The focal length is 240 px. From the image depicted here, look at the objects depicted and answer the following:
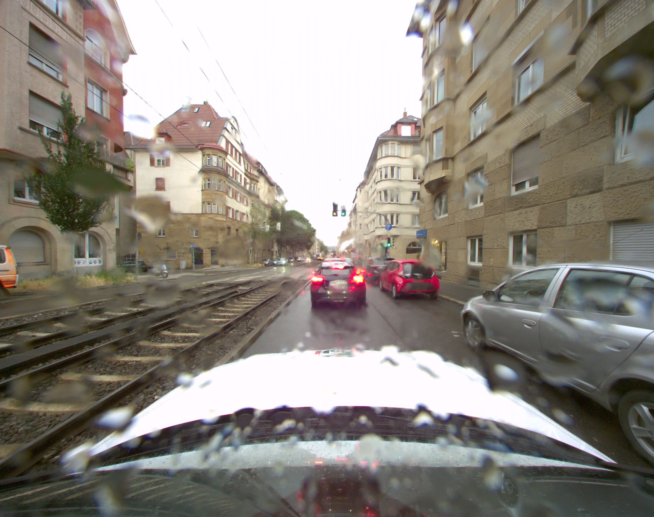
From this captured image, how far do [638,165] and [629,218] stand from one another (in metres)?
1.16

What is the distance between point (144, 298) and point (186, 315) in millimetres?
3885

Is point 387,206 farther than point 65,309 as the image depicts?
Yes

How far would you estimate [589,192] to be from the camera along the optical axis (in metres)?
6.48

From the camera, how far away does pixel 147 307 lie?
8.25 metres

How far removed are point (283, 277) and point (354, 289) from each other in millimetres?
12090

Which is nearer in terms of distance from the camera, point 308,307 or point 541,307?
point 541,307

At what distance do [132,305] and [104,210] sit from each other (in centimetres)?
849

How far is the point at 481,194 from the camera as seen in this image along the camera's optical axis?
11662mm

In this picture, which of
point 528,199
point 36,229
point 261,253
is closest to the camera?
point 528,199

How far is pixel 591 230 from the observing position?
6416 mm

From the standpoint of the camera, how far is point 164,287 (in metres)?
12.6

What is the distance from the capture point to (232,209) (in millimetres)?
39324

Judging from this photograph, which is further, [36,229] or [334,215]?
[334,215]

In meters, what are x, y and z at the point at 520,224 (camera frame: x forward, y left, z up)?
(8.88, -6.84, 1.15)

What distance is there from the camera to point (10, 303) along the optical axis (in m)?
8.38

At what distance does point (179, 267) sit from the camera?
112 feet

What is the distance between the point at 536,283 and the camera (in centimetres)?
296

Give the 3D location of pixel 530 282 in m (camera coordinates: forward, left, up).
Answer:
(3.00, -2.45, -0.31)

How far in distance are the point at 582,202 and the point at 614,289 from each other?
6543 millimetres

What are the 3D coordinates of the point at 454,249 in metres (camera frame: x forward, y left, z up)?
(13.72, -6.86, 0.41)

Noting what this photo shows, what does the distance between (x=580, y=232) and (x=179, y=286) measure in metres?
16.2

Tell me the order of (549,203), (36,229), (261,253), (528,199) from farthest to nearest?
(261,253), (36,229), (528,199), (549,203)
